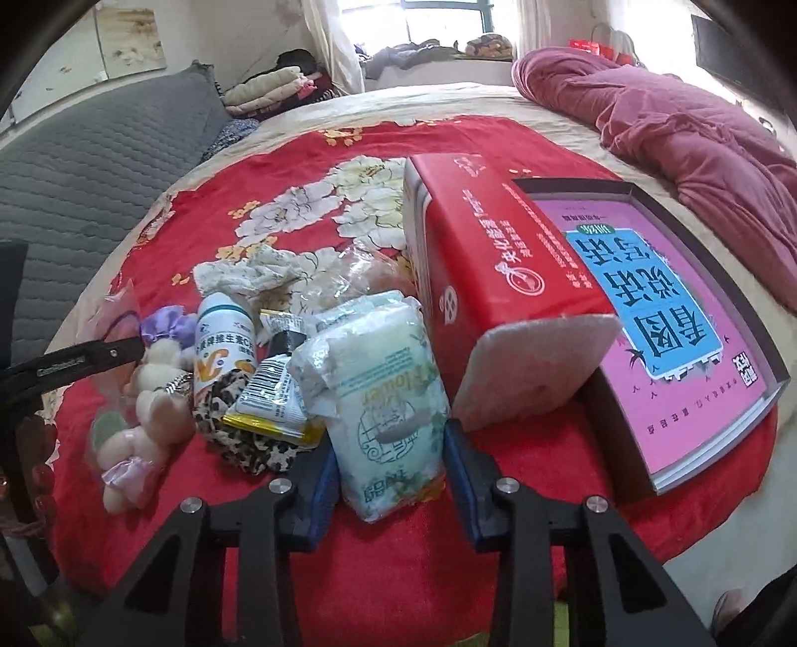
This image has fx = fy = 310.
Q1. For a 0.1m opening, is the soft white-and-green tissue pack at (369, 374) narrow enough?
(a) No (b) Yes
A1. (b)

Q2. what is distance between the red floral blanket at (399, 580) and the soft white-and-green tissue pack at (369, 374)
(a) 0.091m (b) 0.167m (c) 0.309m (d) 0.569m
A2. (a)

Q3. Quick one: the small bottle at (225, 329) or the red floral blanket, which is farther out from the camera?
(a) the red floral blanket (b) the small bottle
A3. (b)

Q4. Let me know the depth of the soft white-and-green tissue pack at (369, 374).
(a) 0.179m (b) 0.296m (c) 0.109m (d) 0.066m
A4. (c)

